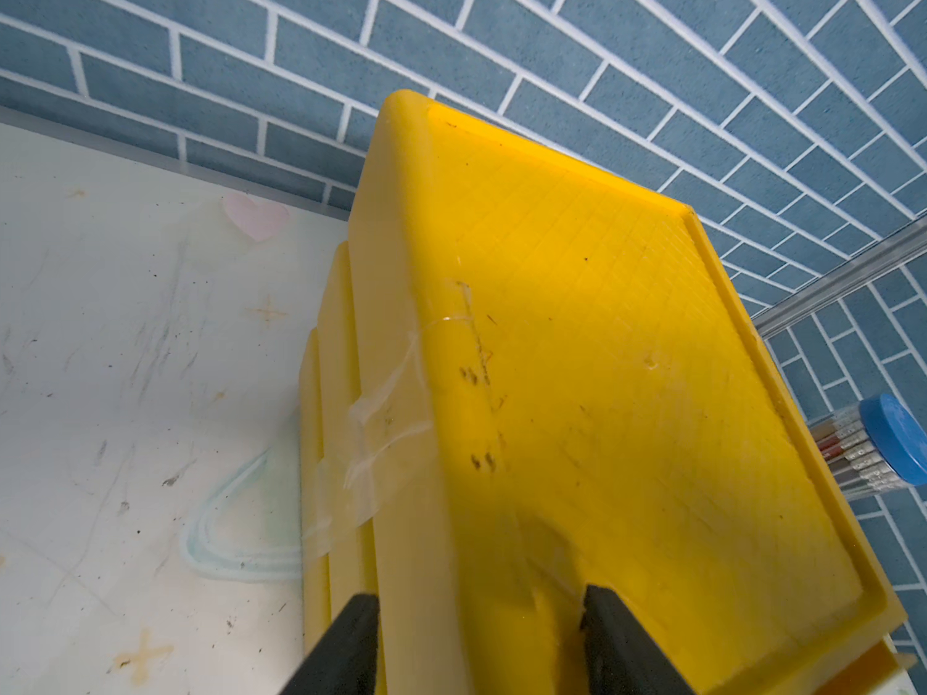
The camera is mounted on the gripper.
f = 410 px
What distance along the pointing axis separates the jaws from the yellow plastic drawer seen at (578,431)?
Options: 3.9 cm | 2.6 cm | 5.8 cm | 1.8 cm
3.9 cm
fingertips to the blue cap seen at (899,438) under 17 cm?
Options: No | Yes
No
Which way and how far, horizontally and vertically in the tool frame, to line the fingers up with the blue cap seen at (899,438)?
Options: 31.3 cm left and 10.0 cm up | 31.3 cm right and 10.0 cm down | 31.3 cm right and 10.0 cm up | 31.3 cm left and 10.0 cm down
31.3 cm right and 10.0 cm down
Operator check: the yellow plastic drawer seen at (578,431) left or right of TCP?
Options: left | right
right
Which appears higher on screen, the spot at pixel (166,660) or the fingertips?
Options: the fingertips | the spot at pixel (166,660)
the fingertips
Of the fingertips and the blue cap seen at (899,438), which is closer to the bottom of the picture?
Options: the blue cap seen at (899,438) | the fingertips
the fingertips
